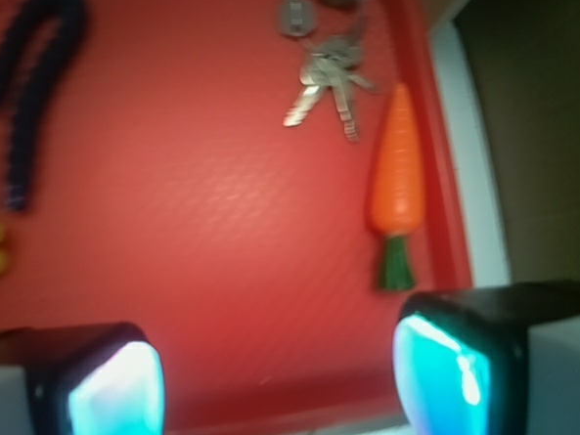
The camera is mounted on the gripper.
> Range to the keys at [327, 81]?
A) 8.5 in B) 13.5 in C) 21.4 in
A)
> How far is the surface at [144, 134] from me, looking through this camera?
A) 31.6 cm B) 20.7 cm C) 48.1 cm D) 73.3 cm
B)
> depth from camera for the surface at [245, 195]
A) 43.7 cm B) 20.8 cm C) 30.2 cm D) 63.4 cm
B)
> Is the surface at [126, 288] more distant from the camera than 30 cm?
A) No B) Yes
A)
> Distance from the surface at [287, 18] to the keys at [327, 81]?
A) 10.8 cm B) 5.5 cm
B)
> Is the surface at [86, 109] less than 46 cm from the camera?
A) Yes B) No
A)
